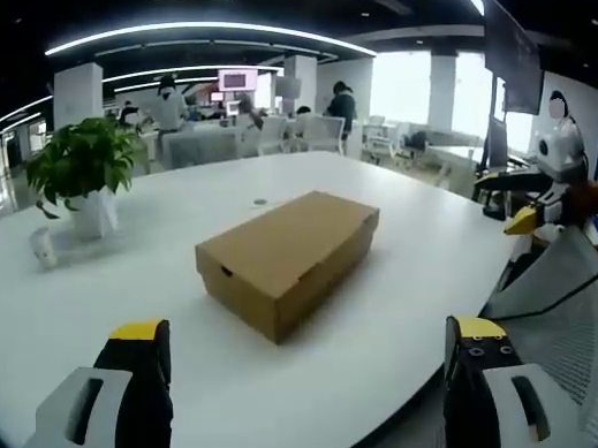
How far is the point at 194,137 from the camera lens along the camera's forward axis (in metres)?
1.133

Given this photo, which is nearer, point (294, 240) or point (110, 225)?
point (294, 240)

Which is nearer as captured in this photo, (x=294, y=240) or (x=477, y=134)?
(x=294, y=240)

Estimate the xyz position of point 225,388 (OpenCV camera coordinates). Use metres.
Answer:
(-0.085, 0.189, 0.225)

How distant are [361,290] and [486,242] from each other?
1.364 feet

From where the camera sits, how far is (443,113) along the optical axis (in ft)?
13.476

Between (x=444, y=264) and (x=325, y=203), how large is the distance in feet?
0.913

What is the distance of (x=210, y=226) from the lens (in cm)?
56.4

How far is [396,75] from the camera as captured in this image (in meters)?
4.595

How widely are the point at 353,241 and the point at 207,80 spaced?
277.69 inches

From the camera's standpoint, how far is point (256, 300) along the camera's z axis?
0.878ft

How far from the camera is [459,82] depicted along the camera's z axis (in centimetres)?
358.6

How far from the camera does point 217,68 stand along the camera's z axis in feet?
18.034

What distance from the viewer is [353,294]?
37.6 cm

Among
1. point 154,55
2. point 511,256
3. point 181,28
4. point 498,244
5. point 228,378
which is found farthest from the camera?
point 154,55

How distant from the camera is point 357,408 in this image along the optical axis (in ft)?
0.675

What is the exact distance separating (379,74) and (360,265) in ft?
20.006

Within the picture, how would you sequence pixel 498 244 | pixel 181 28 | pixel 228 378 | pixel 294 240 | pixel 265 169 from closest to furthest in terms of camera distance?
pixel 228 378 < pixel 294 240 < pixel 498 244 < pixel 265 169 < pixel 181 28

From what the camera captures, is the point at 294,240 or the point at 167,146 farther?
the point at 167,146

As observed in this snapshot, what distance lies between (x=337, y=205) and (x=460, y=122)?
510.6 centimetres

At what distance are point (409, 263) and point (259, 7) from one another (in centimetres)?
477.3

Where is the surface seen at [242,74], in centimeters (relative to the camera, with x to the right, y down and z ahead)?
(-85.2, -221.1, 307.8)

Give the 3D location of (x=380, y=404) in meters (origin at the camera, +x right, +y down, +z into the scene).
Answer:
(0.089, 0.203, 0.206)
